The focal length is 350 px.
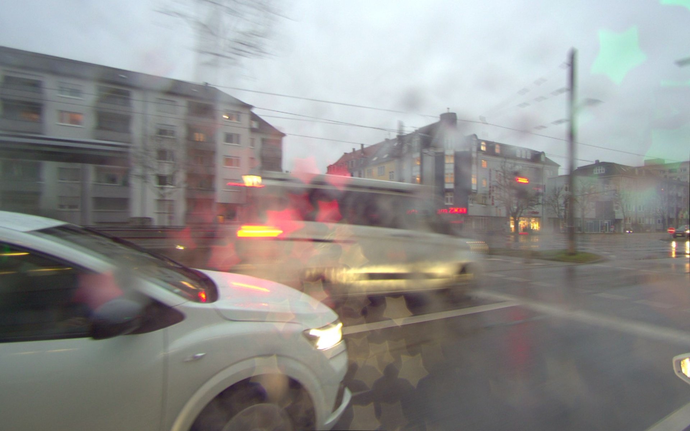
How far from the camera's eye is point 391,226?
5663 millimetres

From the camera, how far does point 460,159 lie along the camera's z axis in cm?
5865

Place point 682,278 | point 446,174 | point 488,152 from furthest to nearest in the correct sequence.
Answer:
point 488,152 > point 446,174 > point 682,278

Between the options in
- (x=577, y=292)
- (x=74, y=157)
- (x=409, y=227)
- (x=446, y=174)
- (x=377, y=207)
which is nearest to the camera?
(x=377, y=207)

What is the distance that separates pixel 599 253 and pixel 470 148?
158 ft

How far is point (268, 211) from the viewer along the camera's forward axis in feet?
15.6

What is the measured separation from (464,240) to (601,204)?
66.9 metres

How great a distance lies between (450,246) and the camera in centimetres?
634

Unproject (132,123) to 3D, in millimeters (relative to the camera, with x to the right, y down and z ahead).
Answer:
(-22488, -9555, 36916)

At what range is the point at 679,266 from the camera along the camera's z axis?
35.9 metres

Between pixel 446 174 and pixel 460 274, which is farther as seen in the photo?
pixel 446 174

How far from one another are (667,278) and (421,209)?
4410 centimetres

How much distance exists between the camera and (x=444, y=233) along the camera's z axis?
20.8ft

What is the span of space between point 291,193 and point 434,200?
263 cm

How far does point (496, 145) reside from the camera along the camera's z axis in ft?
218

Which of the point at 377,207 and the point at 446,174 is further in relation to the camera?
the point at 446,174

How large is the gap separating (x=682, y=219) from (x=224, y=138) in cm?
5298

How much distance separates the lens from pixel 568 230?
14.7 m

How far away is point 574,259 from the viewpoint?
44.9 feet

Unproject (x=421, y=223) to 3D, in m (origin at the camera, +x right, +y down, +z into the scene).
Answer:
(1.23, 0.10, 5.95)

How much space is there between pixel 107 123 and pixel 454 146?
4816 centimetres

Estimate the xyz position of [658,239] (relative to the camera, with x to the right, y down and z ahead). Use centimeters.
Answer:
(3246, 217, 3689)

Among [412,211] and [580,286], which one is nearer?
[412,211]
